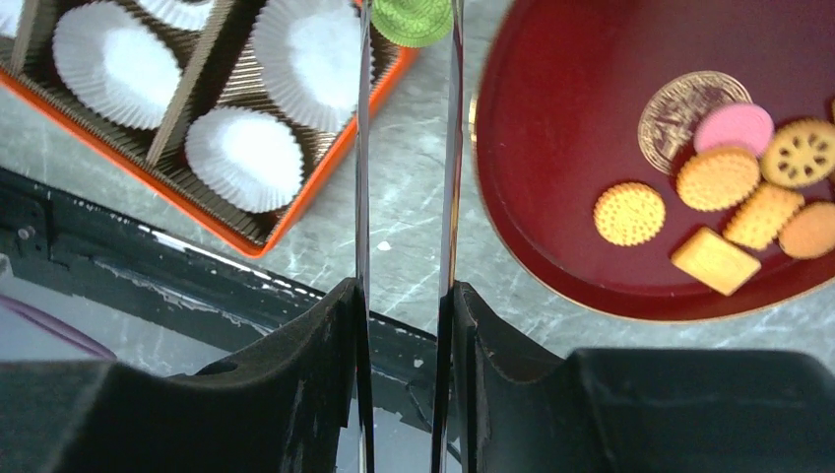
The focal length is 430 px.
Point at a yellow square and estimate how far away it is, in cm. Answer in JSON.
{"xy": [717, 260], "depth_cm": 32.2}
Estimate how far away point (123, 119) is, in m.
0.321
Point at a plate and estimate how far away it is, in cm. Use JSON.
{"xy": [572, 128], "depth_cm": 30.2}
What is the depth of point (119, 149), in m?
0.311
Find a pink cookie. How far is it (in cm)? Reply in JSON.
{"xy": [734, 128], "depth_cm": 27.8}
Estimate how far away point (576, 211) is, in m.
0.330
